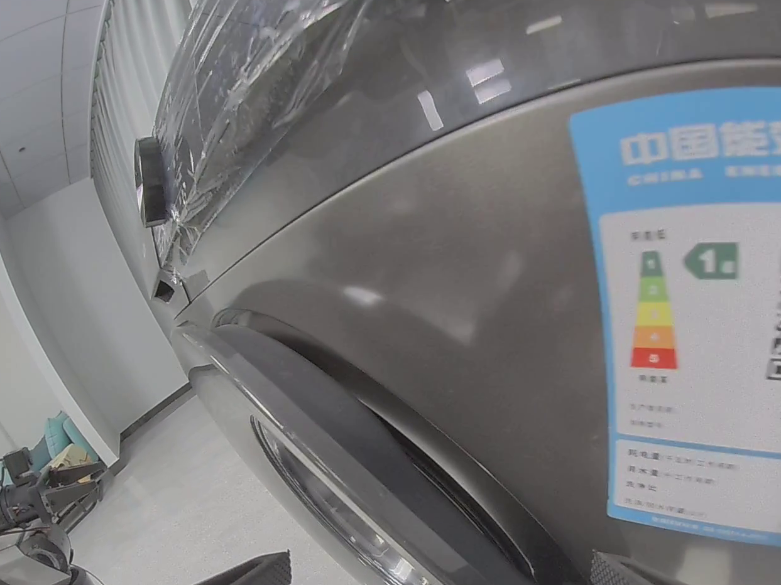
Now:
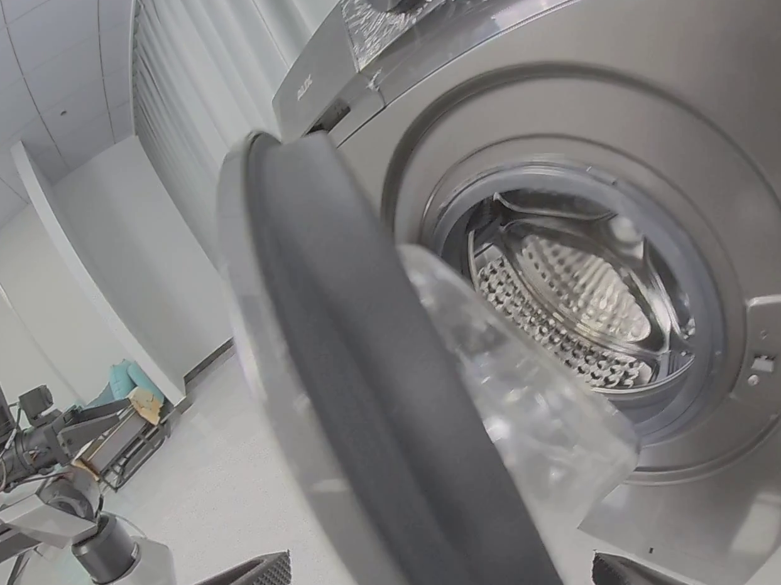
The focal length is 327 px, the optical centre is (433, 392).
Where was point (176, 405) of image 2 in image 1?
[109, 465]
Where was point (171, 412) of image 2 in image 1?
[104, 473]
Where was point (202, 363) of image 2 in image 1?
[139, 419]
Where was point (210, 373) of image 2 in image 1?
[146, 432]
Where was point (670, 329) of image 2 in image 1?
hidden
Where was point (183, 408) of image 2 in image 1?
[116, 469]
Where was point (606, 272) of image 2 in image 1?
hidden
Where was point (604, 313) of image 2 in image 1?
hidden
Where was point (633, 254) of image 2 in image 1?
hidden
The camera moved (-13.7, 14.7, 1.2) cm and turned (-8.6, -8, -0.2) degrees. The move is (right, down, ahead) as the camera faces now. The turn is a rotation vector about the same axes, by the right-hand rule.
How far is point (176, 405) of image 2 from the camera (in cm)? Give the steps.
Match in image 1: (109, 465)
Lens distortion: too large to triangulate
Depth ~ 223.0 cm
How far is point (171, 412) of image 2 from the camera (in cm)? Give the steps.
Match in image 1: (104, 473)
Lens distortion: too large to triangulate
Depth ~ 217.7 cm
